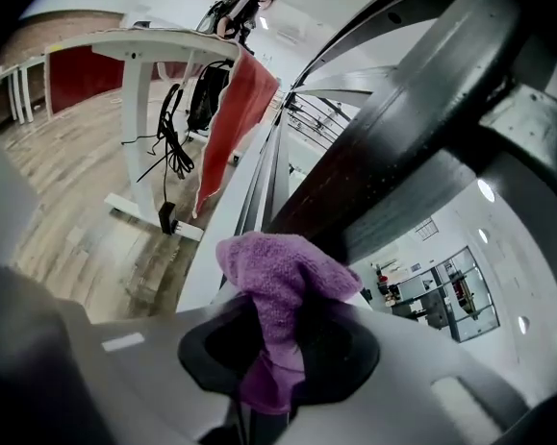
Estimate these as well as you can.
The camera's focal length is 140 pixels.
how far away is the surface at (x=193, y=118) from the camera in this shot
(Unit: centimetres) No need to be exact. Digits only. 108
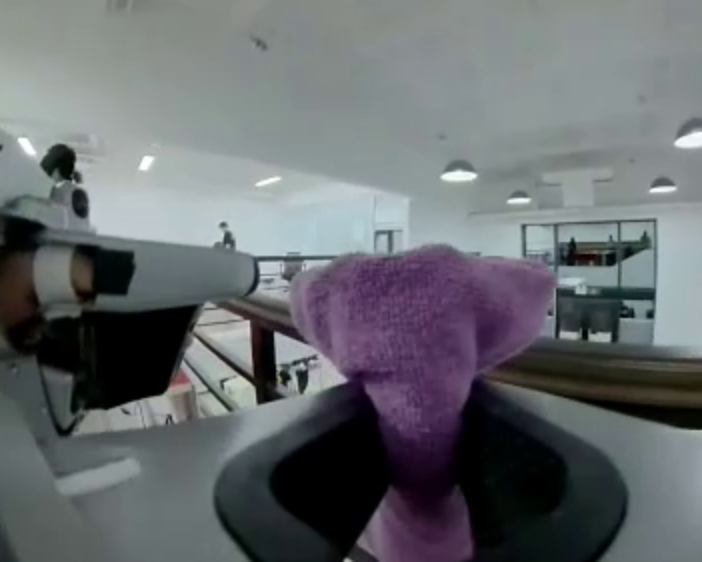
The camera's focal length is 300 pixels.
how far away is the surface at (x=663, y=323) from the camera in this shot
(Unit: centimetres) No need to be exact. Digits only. 424
